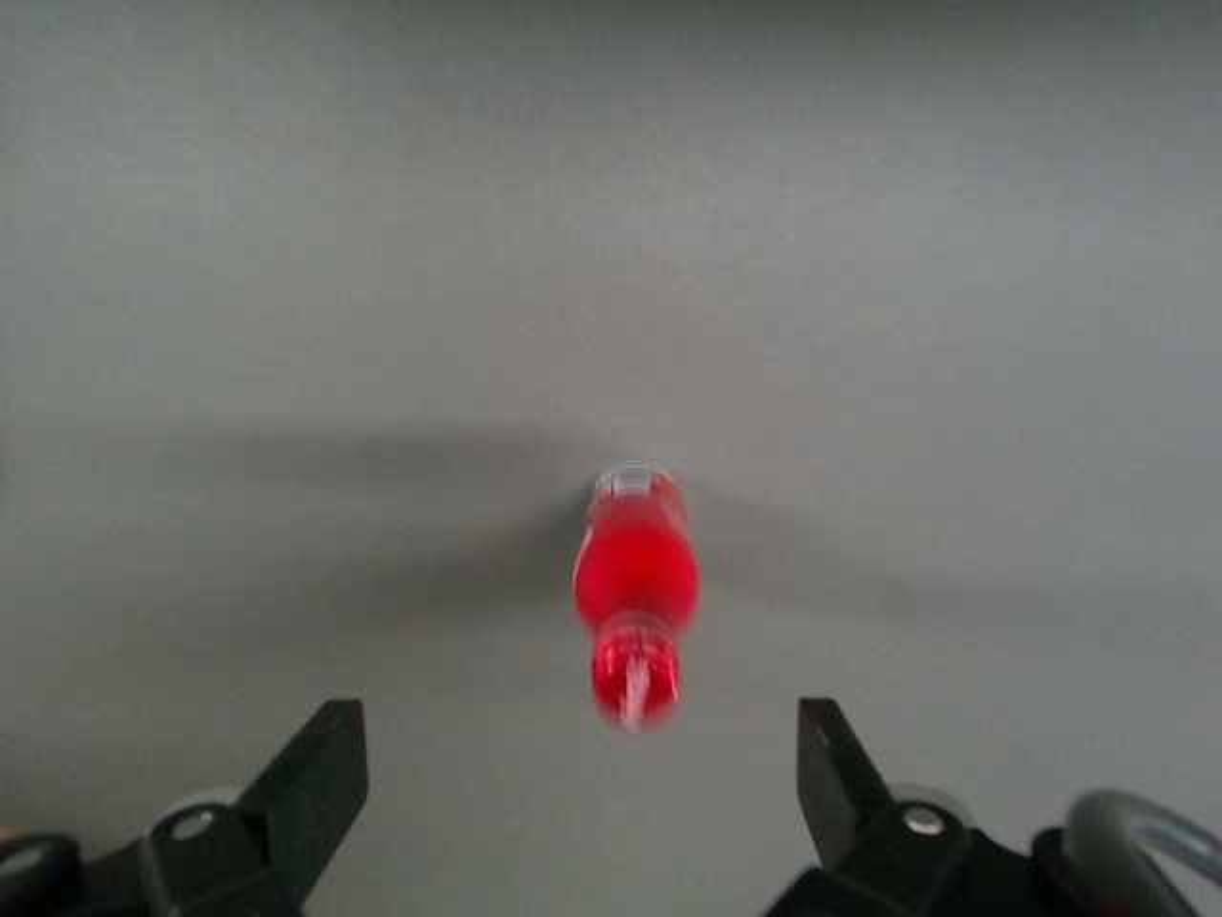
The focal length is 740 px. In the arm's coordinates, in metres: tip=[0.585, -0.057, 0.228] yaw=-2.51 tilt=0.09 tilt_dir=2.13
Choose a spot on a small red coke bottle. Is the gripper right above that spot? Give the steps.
Small red coke bottle: at (638, 574)
Spot straight below the gripper: (605, 468)
Gap right in the image ≈ 0.015 m
Gap up in the image ≈ -0.010 m
Image right, in the arm's axes = (cos(yaw), sin(yaw)) = (cos(-2.51), sin(-2.51)) = (-0.807, -0.590)
Image up, in the arm's axes = (-sin(yaw), cos(yaw)) = (0.590, -0.807)
Move = gap right * image right + gap up * image up = 0.015 * (-0.807, -0.590) + (-0.010) * (0.590, -0.807) = (-0.018, -0.001) m
Target = tip + move = (0.585, -0.057) + (-0.018, -0.001) = (0.567, -0.058) m
Length of the move = sqrt((-0.018)^2 + (-0.001)^2) = 0.018 m
Lined up (within 0.02 m)? 0.018 < 0.02, so yes
